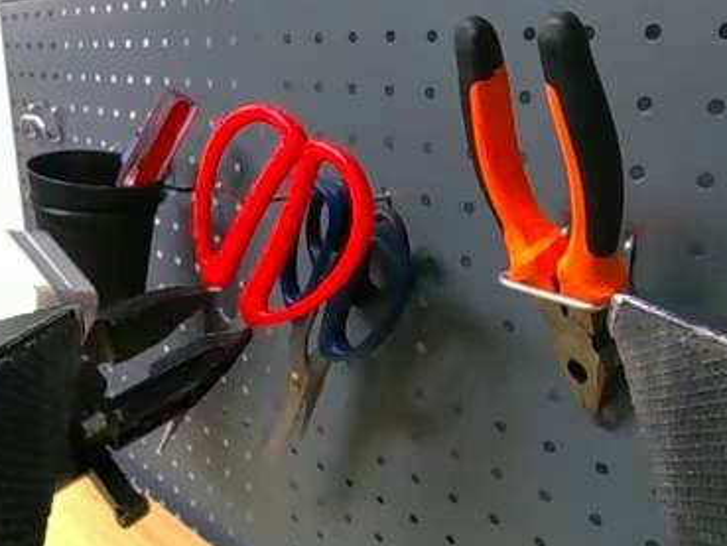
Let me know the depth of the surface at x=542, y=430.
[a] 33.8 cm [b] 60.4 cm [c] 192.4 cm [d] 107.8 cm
a
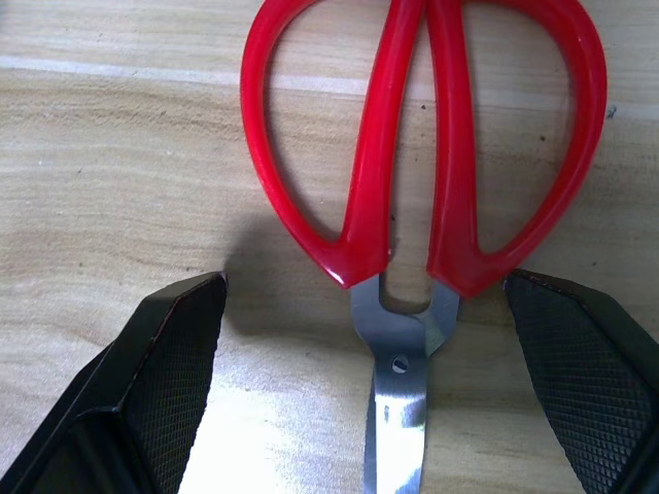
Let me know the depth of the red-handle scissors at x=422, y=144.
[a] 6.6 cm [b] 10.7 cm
b
